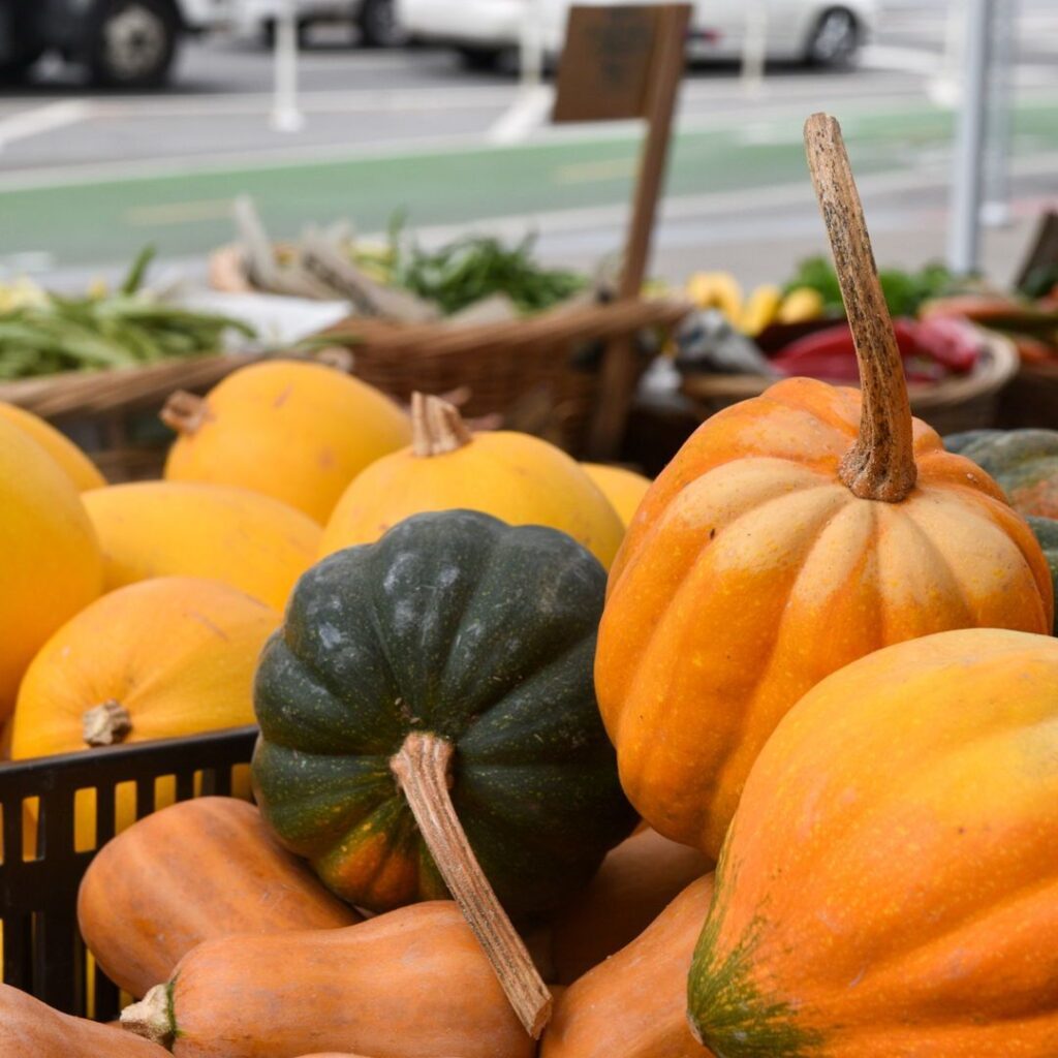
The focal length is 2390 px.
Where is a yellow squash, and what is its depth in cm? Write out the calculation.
Position in the image: (474, 485)
Edges: (355, 478), (608, 499)
Size in pixels = √((608 - 355)² + (499 - 478)²) = 254 px
Physical size ≈ 10.2 cm
Depth = focal length × physical size / size in pixels = 2390 × 10.2 / 254 = 96.0 cm
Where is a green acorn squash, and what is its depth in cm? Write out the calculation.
Position in the image: (440, 716)
Edges: (437, 897), (446, 514)
Size in pixels = √((446 - 437)² + (897 - 514)²) = 383 px
Physical size ≈ 12.6 cm
Depth = focal length × physical size / size in pixels = 2390 × 12.6 / 383 = 78.6 cm
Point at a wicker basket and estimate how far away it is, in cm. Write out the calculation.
Position in the image: (509, 363)
Edges: (353, 366), (643, 360)
Size in pixels = √((643 - 353)² + (366 - 360)²) = 290 px
Physical size ≈ 20.0 cm
Depth = focal length × physical size / size in pixels = 2390 × 20.0 / 290 = 164.8 cm
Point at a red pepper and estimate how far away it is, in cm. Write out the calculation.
Position in the image: (951, 342)
Edges: (919, 325), (978, 355)
Size in pixels = √((978 - 919)² + (355 - 325)²) = 66 px
Physical size ≈ 5.2 cm
Depth = focal length × physical size / size in pixels = 2390 × 5.2 / 66 = 188.3 cm
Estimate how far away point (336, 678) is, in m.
0.786
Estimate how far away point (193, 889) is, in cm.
79.9
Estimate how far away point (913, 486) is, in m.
0.722
